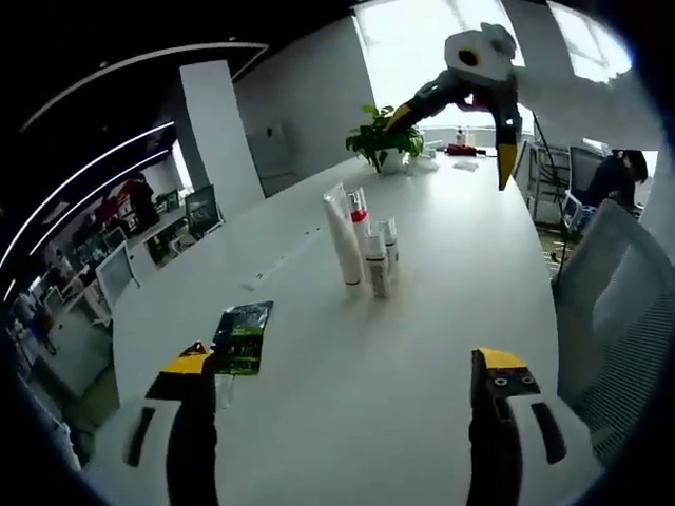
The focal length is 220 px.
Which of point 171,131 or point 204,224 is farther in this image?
point 171,131

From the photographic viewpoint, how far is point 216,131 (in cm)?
215.2

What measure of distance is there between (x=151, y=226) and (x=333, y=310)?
2.973 meters

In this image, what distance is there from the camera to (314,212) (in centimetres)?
78.0

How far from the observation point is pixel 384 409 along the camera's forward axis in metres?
0.207

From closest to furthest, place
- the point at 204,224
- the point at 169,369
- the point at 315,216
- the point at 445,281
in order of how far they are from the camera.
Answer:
the point at 169,369
the point at 445,281
the point at 315,216
the point at 204,224

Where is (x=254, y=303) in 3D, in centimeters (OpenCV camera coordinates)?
(-17.6, 10.0, 42.2)

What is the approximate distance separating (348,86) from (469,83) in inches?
103.70

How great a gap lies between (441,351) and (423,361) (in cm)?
2.8

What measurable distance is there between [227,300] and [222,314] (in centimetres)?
4.4

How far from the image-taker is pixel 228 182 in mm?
2479

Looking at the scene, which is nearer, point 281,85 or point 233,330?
point 233,330

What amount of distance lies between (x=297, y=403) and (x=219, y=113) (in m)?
3.089

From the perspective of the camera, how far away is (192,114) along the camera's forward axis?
1.816 meters

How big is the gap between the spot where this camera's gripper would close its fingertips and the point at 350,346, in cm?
19.0

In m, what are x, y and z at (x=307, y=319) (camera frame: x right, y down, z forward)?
(-0.056, 0.110, 0.356)

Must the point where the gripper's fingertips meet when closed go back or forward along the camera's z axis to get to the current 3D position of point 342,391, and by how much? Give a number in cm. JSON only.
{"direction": "forward", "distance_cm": 11.5}

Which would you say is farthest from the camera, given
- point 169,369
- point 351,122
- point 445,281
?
point 351,122

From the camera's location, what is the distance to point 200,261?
2.167ft

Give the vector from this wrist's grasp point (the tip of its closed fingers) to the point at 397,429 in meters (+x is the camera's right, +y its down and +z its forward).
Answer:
(0.063, 0.141, 0.057)

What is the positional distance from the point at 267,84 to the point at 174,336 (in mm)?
3634

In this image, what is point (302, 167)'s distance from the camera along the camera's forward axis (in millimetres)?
3095

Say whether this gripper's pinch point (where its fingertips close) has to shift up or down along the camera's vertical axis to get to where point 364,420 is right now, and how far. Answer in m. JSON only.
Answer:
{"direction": "down", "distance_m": 0.138}

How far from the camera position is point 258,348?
1.050ft

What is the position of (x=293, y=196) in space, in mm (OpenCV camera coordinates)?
(-230, -276, 1039)

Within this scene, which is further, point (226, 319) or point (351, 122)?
point (351, 122)

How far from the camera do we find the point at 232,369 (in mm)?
289
